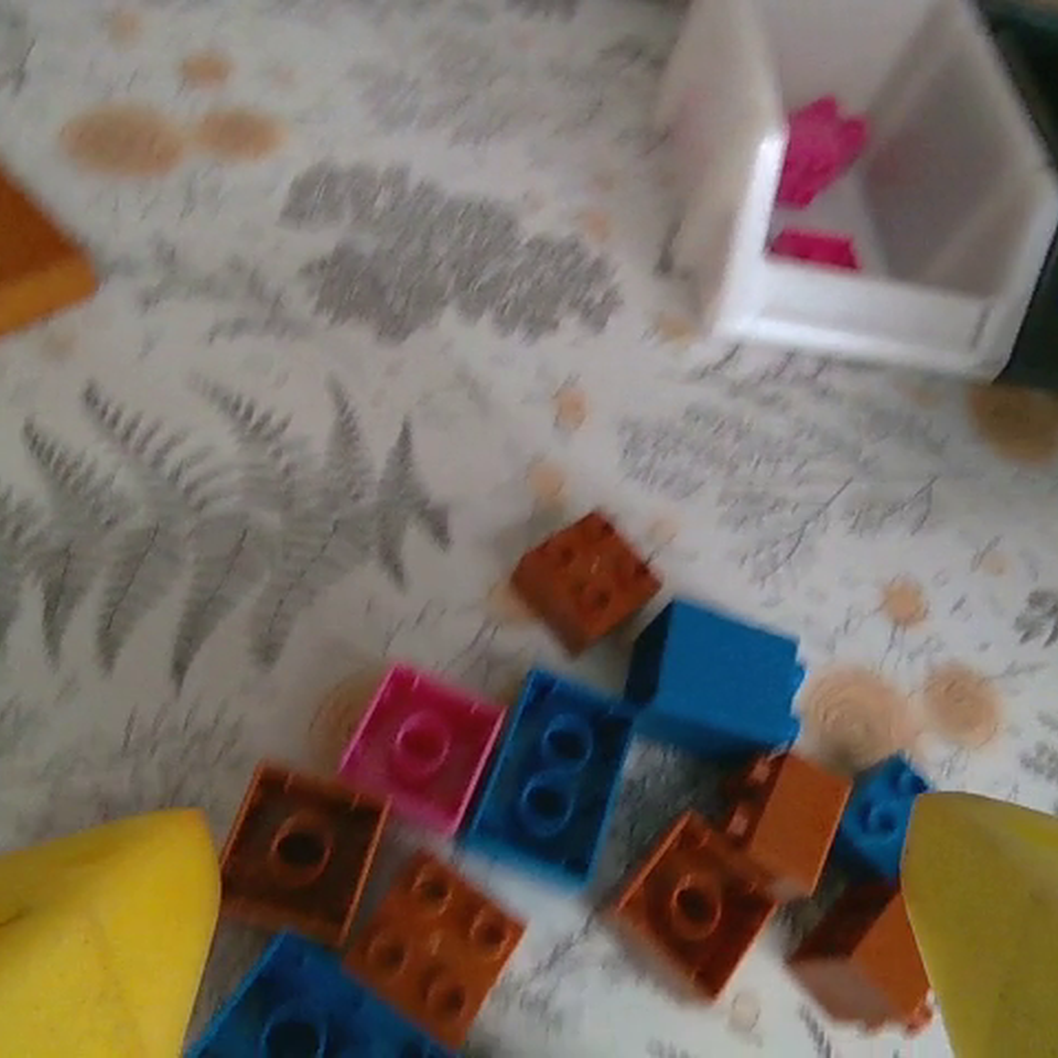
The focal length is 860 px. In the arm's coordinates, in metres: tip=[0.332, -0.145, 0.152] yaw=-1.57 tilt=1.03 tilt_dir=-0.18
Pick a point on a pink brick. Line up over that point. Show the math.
Pink brick: at (419, 748)
Going straight down, the gripper lands at: (414, 951)
Offset right in the image ~ -0.002 m
Offset up in the image ~ 0.046 m
Image right, in the arm's axes = (cos(yaw), sin(yaw)) = (cos(-1.57), sin(-1.57)) = (0.001, -1.000)
Image up, in the arm's axes = (-sin(yaw), cos(yaw)) = (1.000, 0.001)
Move = offset right * image right + offset up * image up = -0.002 * (0.001, -1.000) + 0.046 * (1.000, 0.001) = (0.046, 0.002) m
New position = tip + move = (0.332, -0.145) + (0.046, 0.002) = (0.378, -0.143) m
Length of the move = sqrt(0.046**2 + 0.002**2) = 0.046 m
Lined up before the move (within 0.02 m)? 0.046 >= 0.02, so no
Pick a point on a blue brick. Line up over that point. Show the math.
Blue brick: at (558, 772)
Going straight down, the gripper lands at: (414, 951)
Offset right in the image ~ 0.034 m
Offset up in the image ~ 0.042 m
Image right, in the arm's axes = (cos(yaw), sin(yaw)) = (cos(-1.57), sin(-1.57)) = (0.001, -1.000)
Image up, in the arm's axes = (-sin(yaw), cos(yaw)) = (1.000, 0.001)
Move = offset right * image right + offset up * image up = 0.034 * (0.001, -1.000) + 0.042 * (1.000, 0.001) = (0.042, -0.034) m
New position = tip + move = (0.332, -0.145) + (0.042, -0.034) = (0.374, -0.179) m
Length of the move = sqrt(0.042**2 + (-0.034)**2) = 0.054 m
Lined up before the move (within 0.02 m)? 0.054 >= 0.02, so no
